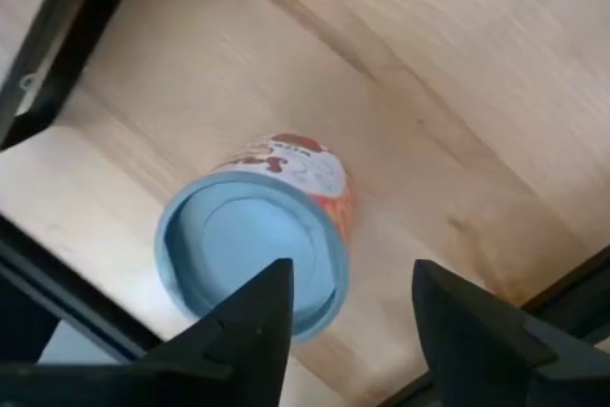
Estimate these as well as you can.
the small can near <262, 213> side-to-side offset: 2.9 cm to the left
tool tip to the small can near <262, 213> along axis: 3.4 cm
